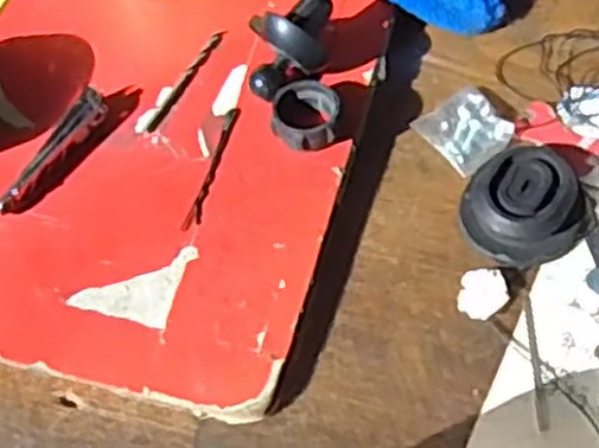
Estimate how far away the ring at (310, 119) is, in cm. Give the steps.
Endpoints: (306, 78), (306, 151)
Physical span ≈ 2.9 cm
Span in pixels = 151 - 78 = 73 px
Focal length ≈ 880 px
Depth = focal length · physical span / span in pixels = 880 · 2.9 / 73 = 35.0 cm
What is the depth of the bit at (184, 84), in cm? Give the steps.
Endpoints: (219, 32), (146, 132)
Physical span ≈ 5.3 cm
Span in pixels = √((219 - 146)² + (132 - 32)²) = 124 px
Depth = focal length · physical span / span in pixels = 880 · 5.3 / 124 = 37.6 cm
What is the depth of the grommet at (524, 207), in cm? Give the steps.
Endpoints: (457, 211), (589, 210)
Physical span ≈ 5.1 cm
Span in pixels = √((589 - 457)² + (211 - 210)²) = 132 px
Depth = focal length · physical span / span in pixels = 880 · 5.1 / 132 = 34.0 cm
